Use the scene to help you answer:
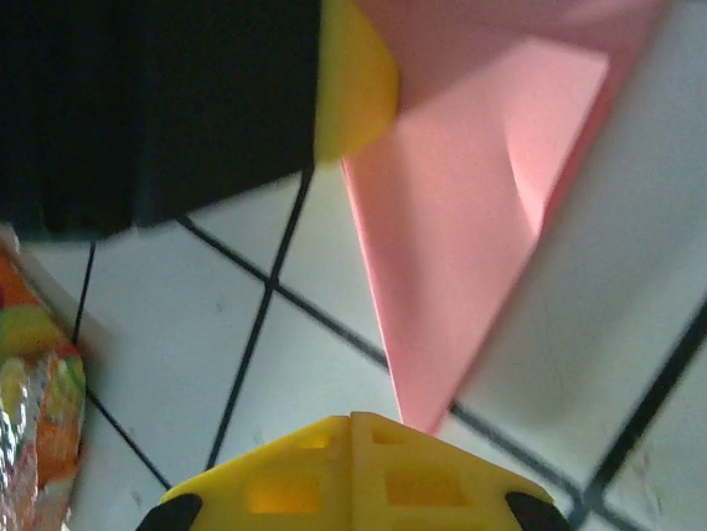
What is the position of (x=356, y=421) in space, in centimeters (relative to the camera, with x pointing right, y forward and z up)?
(0.1, 8.5, -2.7)

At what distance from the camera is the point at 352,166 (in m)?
0.133

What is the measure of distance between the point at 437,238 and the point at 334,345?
44 millimetres

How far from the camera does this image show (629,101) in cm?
9.7

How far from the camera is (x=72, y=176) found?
8.3 cm

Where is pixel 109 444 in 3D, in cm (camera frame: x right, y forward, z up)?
(-10.7, 21.1, -7.9)

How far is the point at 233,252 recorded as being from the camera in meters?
0.161

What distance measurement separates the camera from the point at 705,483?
95mm

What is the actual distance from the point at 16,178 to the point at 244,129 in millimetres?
39

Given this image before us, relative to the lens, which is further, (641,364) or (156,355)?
(156,355)

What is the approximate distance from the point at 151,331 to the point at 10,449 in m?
0.088

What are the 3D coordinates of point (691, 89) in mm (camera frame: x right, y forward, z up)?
(63, 92, 33)

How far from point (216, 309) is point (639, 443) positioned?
12.6 cm

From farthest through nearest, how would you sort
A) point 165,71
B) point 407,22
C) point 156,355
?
1. point 156,355
2. point 407,22
3. point 165,71

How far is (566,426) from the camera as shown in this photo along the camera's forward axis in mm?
108

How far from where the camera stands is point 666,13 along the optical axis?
0.093 metres

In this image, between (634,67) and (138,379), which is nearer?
(634,67)

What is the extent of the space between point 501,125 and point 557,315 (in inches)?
1.73

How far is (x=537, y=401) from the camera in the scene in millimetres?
111

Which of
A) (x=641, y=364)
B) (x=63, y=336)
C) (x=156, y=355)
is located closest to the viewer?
(x=641, y=364)

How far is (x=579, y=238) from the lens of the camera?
0.104m

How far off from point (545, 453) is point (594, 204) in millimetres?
56
